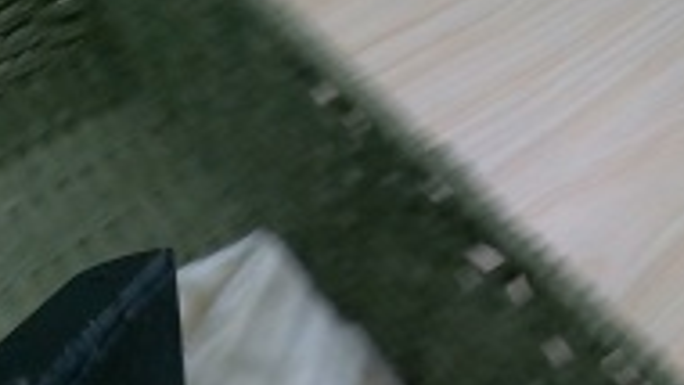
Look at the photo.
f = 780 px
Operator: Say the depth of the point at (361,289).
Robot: 21.9 cm
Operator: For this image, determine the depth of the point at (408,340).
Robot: 20.9 cm
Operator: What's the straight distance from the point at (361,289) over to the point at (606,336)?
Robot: 9.6 cm
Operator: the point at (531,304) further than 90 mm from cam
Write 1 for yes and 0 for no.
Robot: 1
